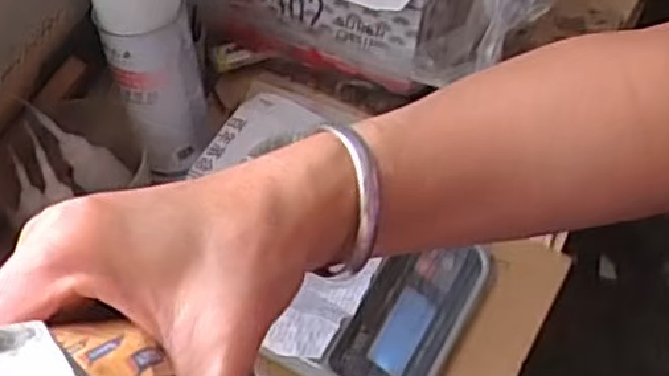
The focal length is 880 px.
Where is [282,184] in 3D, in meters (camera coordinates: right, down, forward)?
(-0.018, -0.001, 0.299)

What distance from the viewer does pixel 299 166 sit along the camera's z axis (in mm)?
307

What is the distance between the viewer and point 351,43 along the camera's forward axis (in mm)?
732

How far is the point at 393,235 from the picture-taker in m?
0.341

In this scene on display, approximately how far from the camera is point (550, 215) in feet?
1.207

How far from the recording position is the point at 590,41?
0.385 meters

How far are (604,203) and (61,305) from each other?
0.225 metres

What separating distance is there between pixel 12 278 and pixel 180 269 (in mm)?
50

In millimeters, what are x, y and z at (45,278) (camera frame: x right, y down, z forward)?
(-85, 27, 252)

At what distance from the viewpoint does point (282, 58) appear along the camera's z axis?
0.774m

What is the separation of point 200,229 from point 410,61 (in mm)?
476

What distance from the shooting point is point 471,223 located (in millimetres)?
353

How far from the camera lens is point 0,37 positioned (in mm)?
679

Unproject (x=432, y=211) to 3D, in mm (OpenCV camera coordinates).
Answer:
(36, 8, 340)

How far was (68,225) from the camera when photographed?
0.845 ft

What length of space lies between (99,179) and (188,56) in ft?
0.383
